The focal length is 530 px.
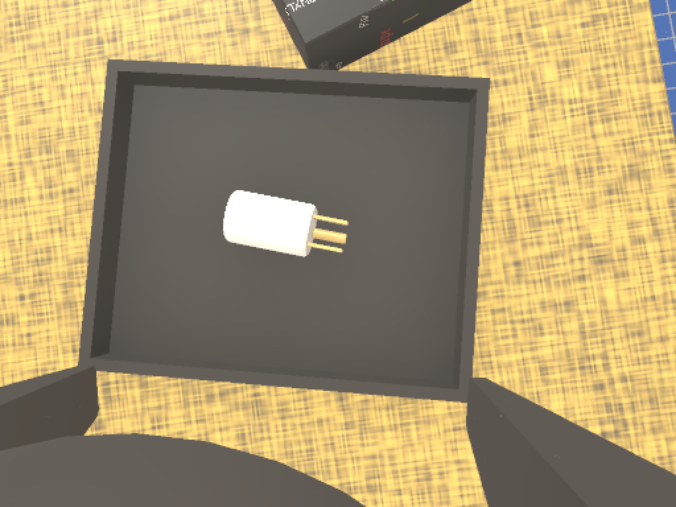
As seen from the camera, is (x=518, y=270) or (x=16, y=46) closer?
(x=518, y=270)

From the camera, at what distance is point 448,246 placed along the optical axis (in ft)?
0.84

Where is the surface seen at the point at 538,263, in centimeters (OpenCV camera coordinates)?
(9.7, 0.5, 25.6)

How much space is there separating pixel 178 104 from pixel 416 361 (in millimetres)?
173

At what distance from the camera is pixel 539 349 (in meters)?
0.25

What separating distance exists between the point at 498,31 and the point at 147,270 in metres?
0.21

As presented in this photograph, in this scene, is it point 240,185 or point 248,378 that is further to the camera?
point 240,185

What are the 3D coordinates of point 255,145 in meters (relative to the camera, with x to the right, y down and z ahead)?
(-0.041, -0.054, 0.264)

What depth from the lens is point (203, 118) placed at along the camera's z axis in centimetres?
26.6

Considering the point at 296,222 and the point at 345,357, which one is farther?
the point at 345,357

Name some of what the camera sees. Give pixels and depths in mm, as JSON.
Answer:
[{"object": "tray", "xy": [276, 303], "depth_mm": 259}, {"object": "charger", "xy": [276, 225], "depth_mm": 233}]

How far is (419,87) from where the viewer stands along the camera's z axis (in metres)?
0.24

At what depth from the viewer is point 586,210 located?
0.26 meters

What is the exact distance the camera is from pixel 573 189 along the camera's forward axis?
25.7 centimetres

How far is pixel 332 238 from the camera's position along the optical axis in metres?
0.25

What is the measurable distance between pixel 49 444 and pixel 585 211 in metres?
0.26

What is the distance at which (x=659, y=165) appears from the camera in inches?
10.05

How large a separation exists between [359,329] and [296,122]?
0.11 meters
